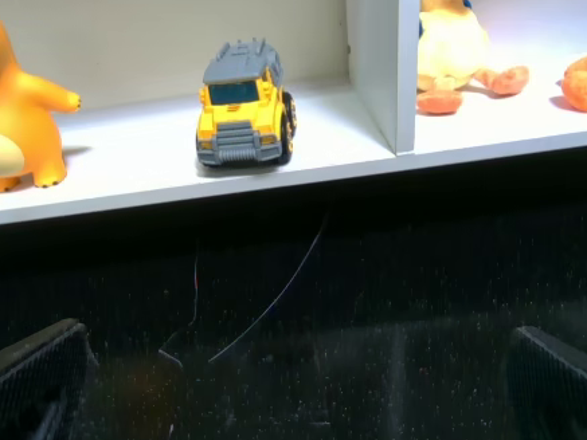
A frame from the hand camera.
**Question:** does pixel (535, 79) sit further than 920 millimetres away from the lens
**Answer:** No

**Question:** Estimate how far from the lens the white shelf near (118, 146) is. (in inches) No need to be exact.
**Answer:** Roughly 14 inches

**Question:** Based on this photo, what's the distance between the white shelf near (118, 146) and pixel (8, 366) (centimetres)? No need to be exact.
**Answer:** Roughly 32 centimetres

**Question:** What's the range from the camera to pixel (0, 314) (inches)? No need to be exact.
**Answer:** Roughly 14 inches

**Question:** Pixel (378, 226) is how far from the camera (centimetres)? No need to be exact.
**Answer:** Roughly 39 centimetres

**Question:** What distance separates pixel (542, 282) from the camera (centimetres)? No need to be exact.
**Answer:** Roughly 32 centimetres

